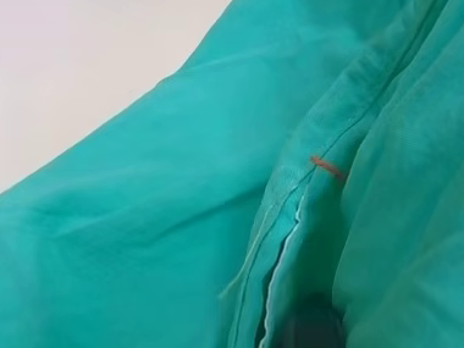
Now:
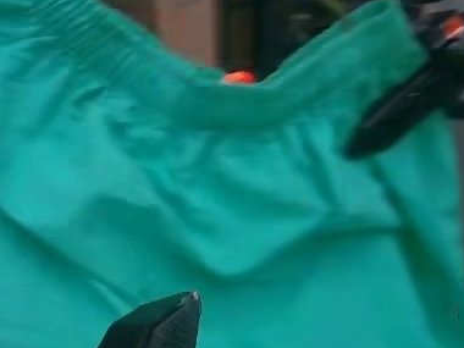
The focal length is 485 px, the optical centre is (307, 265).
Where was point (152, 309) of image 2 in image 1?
on the gripper
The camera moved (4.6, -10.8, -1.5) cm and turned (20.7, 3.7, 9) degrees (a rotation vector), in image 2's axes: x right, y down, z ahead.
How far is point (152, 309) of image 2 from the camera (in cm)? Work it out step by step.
In image 1: it moves with the camera, so can't triangulate
Depth ≈ 9.2 cm
